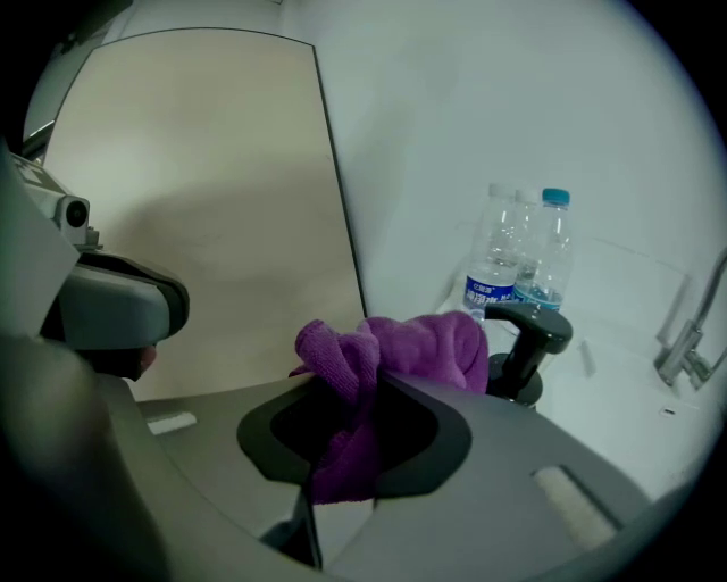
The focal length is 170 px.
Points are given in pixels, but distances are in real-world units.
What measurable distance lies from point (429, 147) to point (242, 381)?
2.367 feet

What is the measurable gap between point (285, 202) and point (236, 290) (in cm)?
25.6

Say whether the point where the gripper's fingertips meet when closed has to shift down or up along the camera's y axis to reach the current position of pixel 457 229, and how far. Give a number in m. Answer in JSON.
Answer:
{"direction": "up", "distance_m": 0.175}

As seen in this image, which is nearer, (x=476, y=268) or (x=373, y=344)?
(x=373, y=344)

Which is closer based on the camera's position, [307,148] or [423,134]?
[423,134]

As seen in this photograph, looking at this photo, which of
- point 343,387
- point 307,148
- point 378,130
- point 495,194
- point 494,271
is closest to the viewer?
point 343,387

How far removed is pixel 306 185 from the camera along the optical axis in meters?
0.432

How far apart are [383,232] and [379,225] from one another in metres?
0.022

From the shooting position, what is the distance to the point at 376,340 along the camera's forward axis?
96mm

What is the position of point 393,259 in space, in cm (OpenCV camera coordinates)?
(8.5, -7.7, 46.6)

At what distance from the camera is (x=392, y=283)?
494mm

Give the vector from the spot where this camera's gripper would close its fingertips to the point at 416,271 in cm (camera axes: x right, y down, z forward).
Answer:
(14.4, -9.5, 32.1)

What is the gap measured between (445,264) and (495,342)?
23.4 cm

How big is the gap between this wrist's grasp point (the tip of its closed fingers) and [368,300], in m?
0.472

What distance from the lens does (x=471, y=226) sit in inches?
11.79

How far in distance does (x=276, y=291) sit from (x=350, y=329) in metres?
0.262

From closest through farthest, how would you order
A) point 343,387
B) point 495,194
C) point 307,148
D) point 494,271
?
point 343,387, point 495,194, point 494,271, point 307,148

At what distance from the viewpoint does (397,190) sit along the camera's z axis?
38.8 cm

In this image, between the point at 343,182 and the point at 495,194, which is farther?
the point at 343,182

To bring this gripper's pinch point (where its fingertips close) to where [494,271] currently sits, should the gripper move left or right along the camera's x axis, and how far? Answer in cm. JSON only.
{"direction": "right", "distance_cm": 16.8}

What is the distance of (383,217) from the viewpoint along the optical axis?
0.443 m

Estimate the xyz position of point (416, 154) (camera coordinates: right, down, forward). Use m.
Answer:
(0.120, -0.300, 0.320)

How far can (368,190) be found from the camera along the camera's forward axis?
445 mm

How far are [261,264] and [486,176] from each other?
0.524m

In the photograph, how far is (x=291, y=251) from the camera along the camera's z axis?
0.430m

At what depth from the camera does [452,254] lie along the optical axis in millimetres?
348

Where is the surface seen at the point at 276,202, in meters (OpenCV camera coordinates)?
(-0.225, -0.221, 0.394)
